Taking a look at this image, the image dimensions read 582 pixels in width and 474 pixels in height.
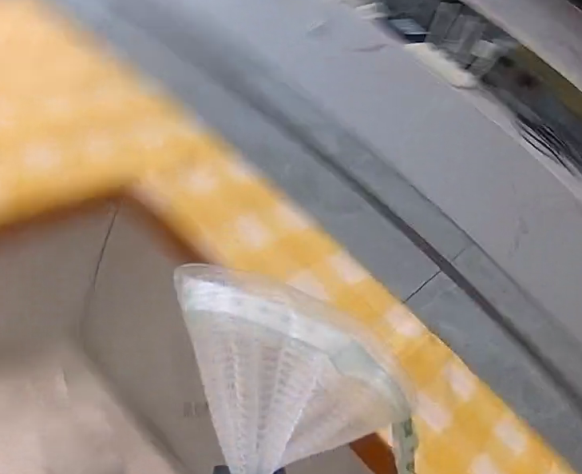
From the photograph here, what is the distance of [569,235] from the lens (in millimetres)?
1377

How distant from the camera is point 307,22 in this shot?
162.4 cm

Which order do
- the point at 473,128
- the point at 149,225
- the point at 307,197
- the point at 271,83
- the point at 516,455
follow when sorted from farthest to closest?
the point at 271,83 → the point at 473,128 → the point at 307,197 → the point at 516,455 → the point at 149,225

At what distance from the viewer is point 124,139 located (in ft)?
1.494

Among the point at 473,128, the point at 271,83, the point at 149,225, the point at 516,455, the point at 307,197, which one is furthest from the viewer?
the point at 271,83

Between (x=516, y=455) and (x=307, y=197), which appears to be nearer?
(x=516, y=455)

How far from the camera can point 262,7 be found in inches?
66.54

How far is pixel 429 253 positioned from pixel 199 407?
3.915 feet

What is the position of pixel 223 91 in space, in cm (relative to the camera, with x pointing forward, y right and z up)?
(152.5, -16.8, 38.1)

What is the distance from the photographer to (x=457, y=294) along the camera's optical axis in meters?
1.306

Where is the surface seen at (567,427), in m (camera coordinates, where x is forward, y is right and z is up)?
(1.155, 0.607, -0.388)

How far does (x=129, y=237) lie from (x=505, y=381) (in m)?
1.082

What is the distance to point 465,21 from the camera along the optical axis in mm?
1567

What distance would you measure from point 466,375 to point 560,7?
1.387 meters

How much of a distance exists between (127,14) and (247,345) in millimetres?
1757

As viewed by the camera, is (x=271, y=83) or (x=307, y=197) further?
(x=271, y=83)

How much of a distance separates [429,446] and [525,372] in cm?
97.1

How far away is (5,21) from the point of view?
52.7 centimetres

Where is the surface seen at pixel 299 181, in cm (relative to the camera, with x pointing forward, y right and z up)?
(134.3, 2.0, 12.4)

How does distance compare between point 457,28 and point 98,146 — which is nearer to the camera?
point 98,146

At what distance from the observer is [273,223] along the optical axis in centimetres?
46.2

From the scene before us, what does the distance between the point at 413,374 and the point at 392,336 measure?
0.033 m

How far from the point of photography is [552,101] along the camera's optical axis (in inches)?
60.51
